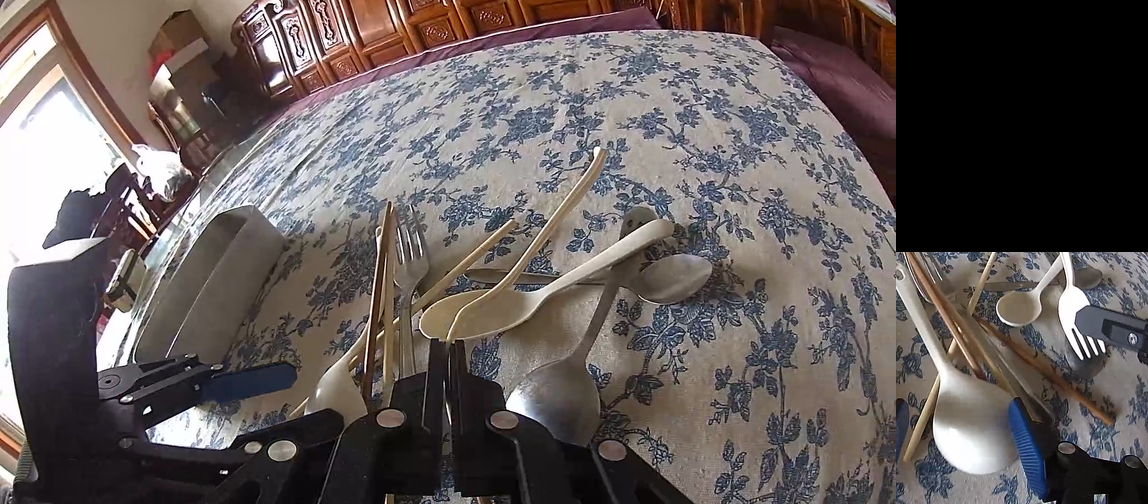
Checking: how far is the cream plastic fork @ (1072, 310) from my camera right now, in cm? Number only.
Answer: 14.6
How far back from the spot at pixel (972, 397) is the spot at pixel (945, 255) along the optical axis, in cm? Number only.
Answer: 6.5
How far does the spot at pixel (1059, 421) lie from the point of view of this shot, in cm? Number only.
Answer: 17.2
